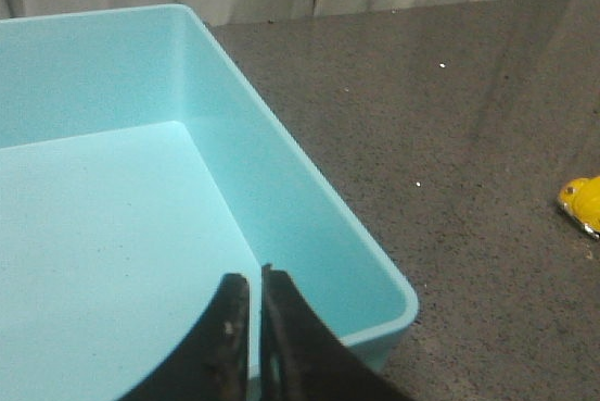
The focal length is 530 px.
Which is nearer to the fingertips of the gripper, the yellow beetle or the blue box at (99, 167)? Tell me briefly.

The nearer one: the blue box.

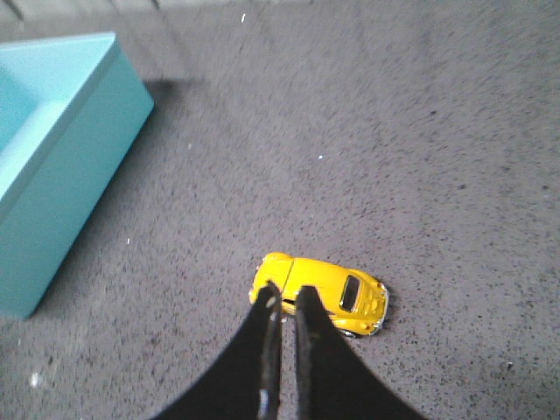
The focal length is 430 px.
Which is nearer to the fingertips of the gripper, the blue box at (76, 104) or the yellow beetle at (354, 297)? Tell me briefly.

The nearer one: the yellow beetle.

